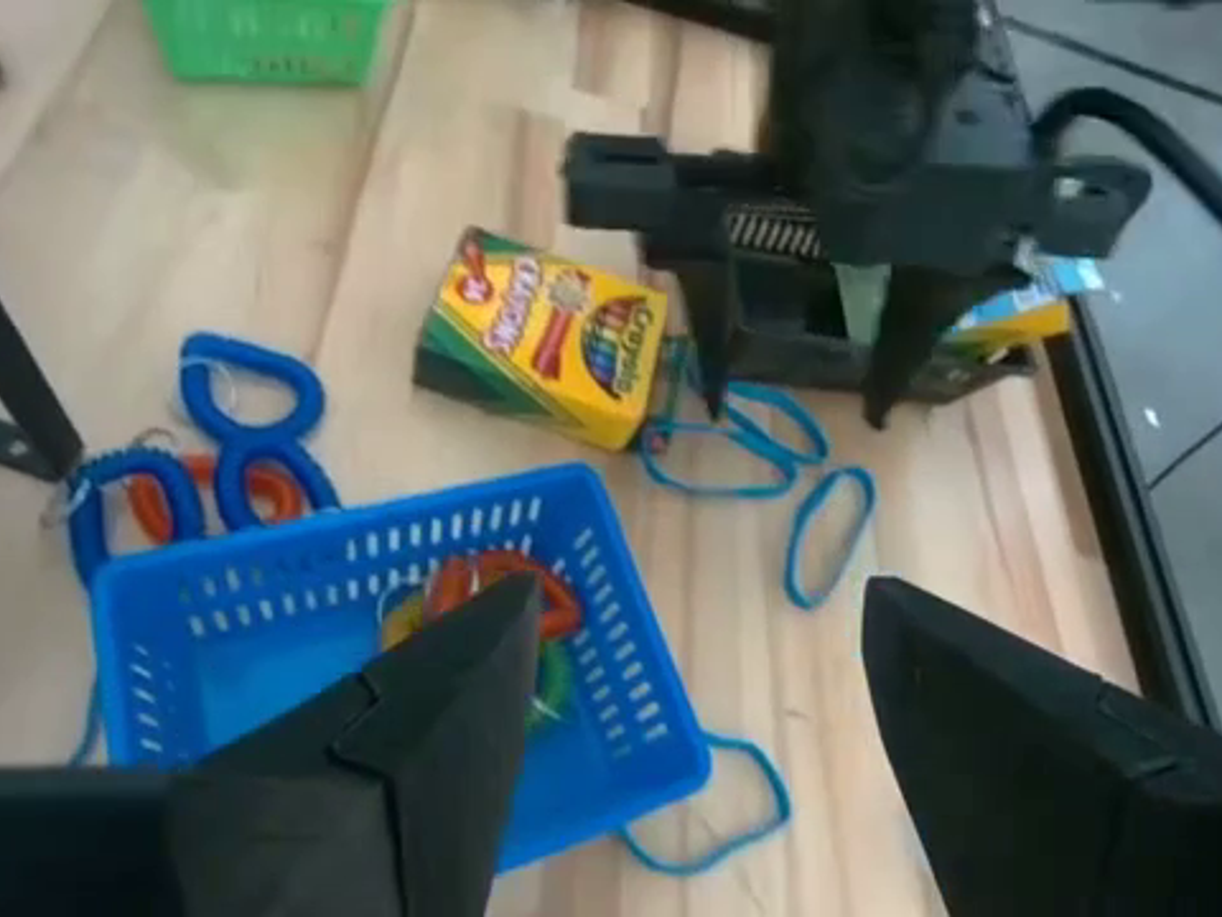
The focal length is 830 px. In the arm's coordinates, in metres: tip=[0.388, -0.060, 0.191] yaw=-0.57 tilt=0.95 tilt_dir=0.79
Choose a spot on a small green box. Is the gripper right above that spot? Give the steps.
Small green box: pixel (230, 39)
Spot straight below the gripper: (499, 827)
Offset right in the picture ≈ -0.160 m
Offset up in the picture ≈ 0.322 m
Picture right, in the arm's axes = (cos(yaw), sin(yaw)) = (cos(-0.57), sin(-0.57)) = (0.842, -0.540)
Picture up, in the arm's axes = (-sin(yaw), cos(yaw)) = (0.540, 0.842)
Move = offset right × picture right + offset up × picture up = -0.160 × (0.842, -0.540) + 0.322 × (0.540, 0.842) = (0.039, 0.358) m
Target = tip + move = (0.388, -0.060) + (0.039, 0.358) = (0.427, 0.298) m
Length of the move = √(0.039² + 0.358²) = 0.360 m
Lined up (within 0.02 m)? 0.360 ≥ 0.02, so no
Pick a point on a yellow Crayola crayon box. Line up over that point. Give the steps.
Yellow Crayola crayon box: pixel (540, 332)
Spot straight below the gripper: (499, 827)
Offset right in the picture ≈ -0.005 m (measured parallel to the ground, though from here the point appears right of the landing spot)
Offset up in the picture ≈ 0.187 m
Picture right, in the arm's axes = (cos(yaw), sin(yaw)) = (cos(-0.57), sin(-0.57)) = (0.842, -0.540)
Picture up, in the arm's axes = (-sin(yaw), cos(yaw)) = (0.540, 0.842)
Move = offset right × picture right + offset up × picture up = -0.005 × (0.842, -0.540) + 0.187 × (0.540, 0.842) = (0.097, 0.160) m
Target = tip + move = (0.388, -0.060) + (0.097, 0.160) = (0.485, 0.100) m
Length of the move = √(0.097² + 0.160²) = 0.187 m
Already lined up (within 0.02 m)? 0.187 ≥ 0.02, so no
